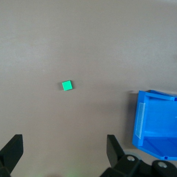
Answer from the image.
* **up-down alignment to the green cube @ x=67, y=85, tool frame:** 0.04 m up
